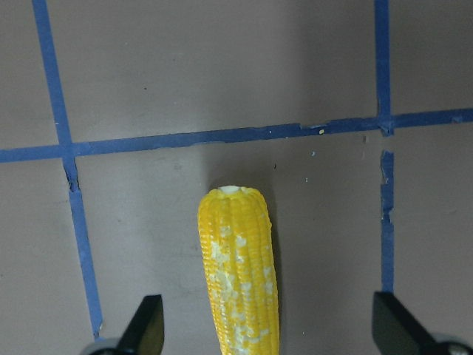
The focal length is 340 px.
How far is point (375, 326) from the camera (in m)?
0.143
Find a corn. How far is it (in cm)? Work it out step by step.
Location: (233, 218)
Edge pixels: (205, 274), (274, 268)
Apparent size = √((274 - 205)² + (274 - 268)²) = 69 px
Real size ≈ 4.7 cm
Distance from the camera = focal length · real size / apparent size = 340 · 4.7 / 69 = 23.2 cm
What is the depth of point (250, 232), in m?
0.222
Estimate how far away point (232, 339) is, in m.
0.239
